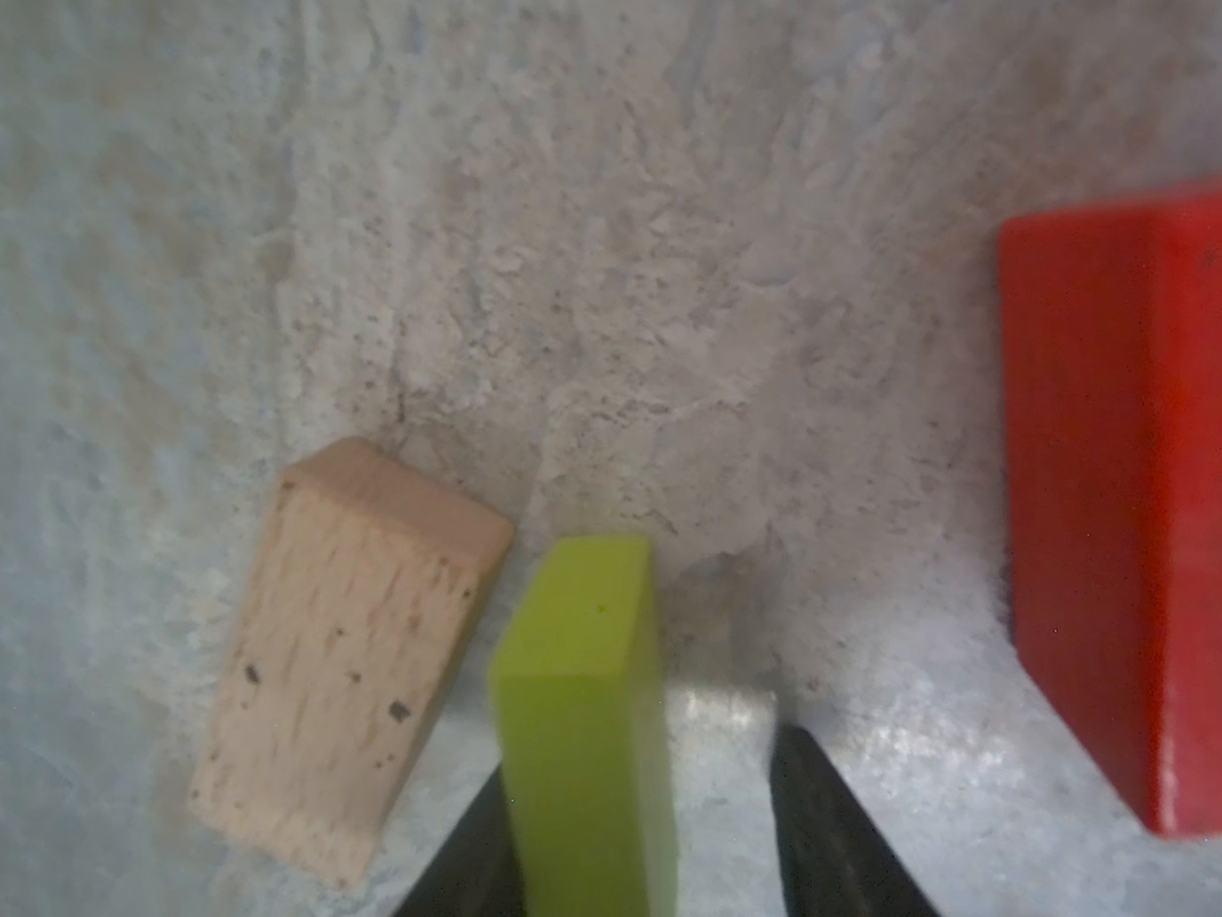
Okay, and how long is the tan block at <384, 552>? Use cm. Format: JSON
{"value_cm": 6.1}
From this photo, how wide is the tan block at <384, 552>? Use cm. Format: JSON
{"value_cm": 2.9}
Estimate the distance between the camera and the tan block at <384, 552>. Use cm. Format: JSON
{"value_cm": 7.7}
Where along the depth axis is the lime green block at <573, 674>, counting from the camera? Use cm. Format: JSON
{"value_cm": 6.4}
